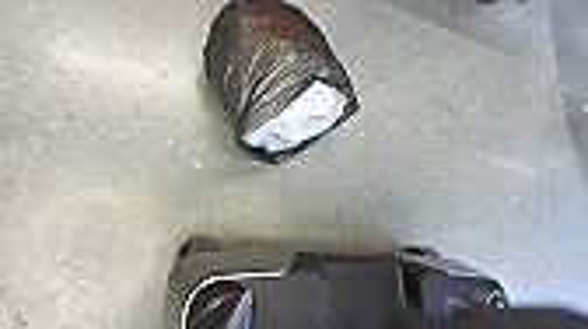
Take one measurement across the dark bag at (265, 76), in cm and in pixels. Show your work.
Real size ≈ 23.2 cm
Opposite edges: (226, 101), (324, 39)
Size in pixels = sqrt((324 - 226)^2 + (101 - 39)^2) = 116 px
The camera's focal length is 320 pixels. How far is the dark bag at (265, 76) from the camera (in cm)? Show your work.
Depth = focal length * real size / size in pixels = 320 * 23.2 / 116 = 64.0 cm
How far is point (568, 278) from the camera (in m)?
1.246
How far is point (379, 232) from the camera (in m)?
0.914
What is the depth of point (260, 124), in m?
0.590
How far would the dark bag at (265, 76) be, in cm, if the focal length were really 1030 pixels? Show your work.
Depth = focal length * real size / size in pixels = 1030 * 23.2 / 116 = 206.0 cm
